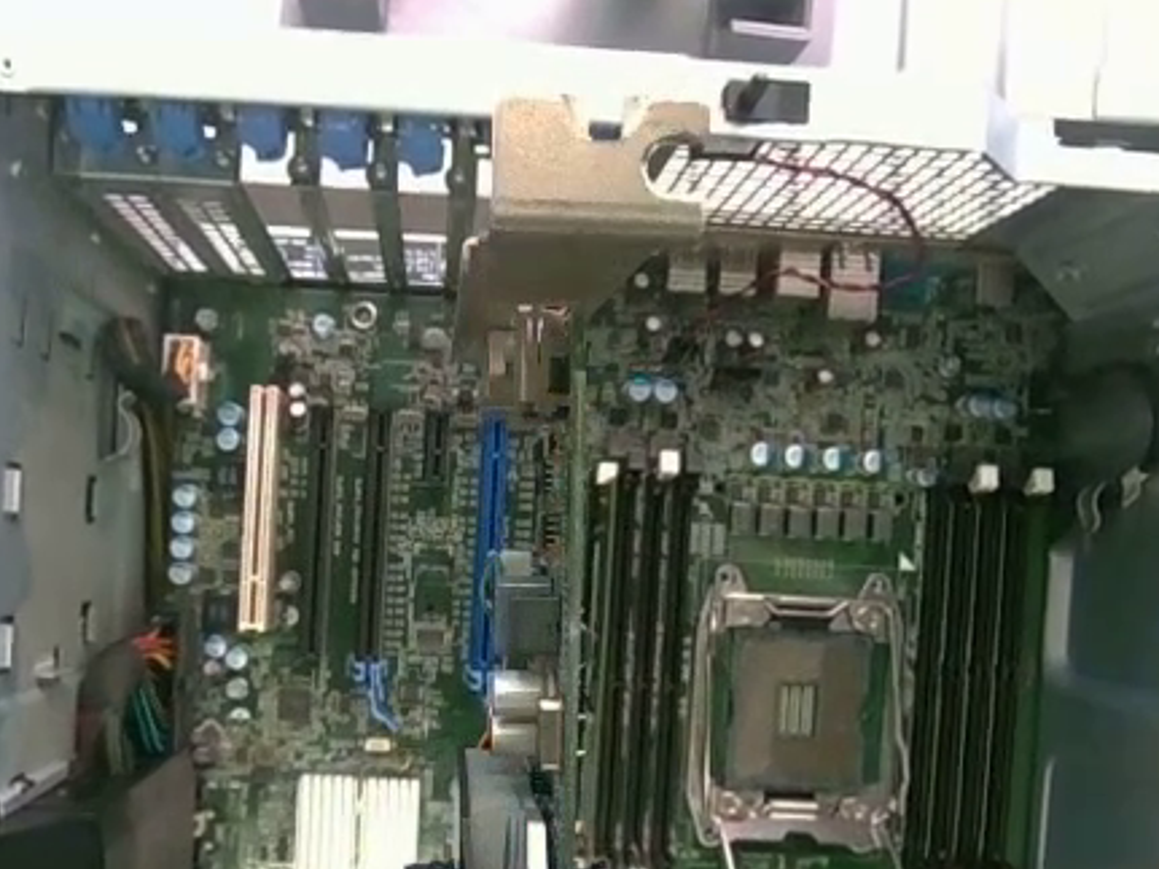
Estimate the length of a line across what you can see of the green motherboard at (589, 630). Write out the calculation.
Physical size ≈ 31.1 cm
Edges: (174, 612), (1034, 650)
Size in the image = √((1034 - 174)² + (650 - 612)²) = 861 px
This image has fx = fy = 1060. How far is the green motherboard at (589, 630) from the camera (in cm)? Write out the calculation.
Distance = focal length × physical size / size in the image = 1060 × 31.1 / 861 = 38.3 cm
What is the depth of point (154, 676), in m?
0.353
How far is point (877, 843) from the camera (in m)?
0.378
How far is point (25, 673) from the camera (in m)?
0.276
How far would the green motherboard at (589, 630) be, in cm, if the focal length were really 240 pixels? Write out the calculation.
Distance = focal length × physical size / size in the image = 240 × 31.1 / 861 = 8.7 cm
